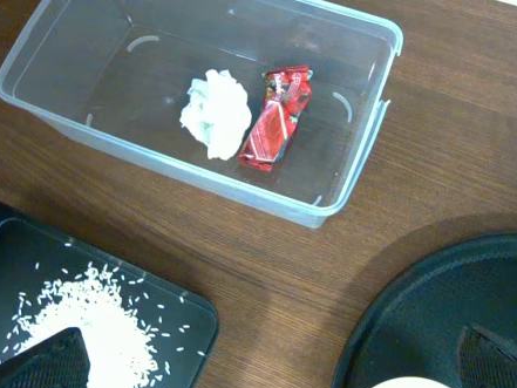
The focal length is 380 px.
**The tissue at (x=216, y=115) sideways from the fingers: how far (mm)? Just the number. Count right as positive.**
-57

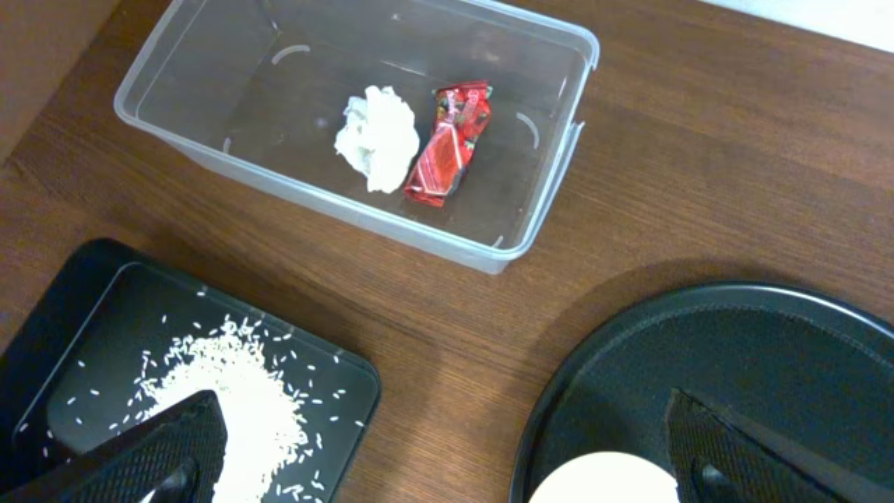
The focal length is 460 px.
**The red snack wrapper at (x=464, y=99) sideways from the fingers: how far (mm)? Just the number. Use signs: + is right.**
15

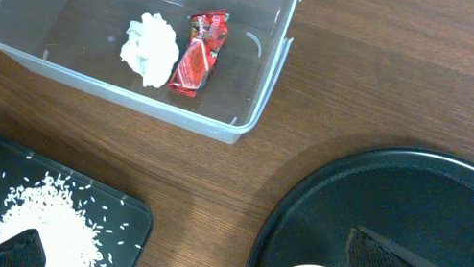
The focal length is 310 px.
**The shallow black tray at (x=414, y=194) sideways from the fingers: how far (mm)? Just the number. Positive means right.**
248

